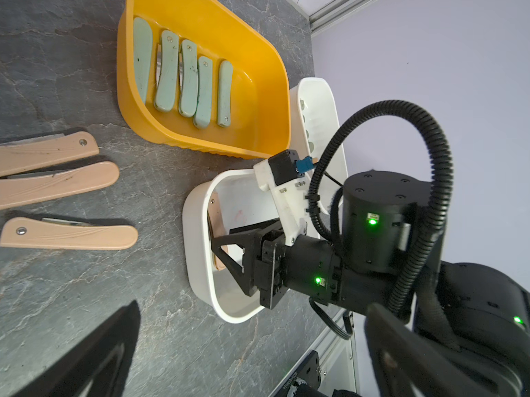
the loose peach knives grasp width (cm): 2.1
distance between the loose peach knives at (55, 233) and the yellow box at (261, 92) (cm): 33.1
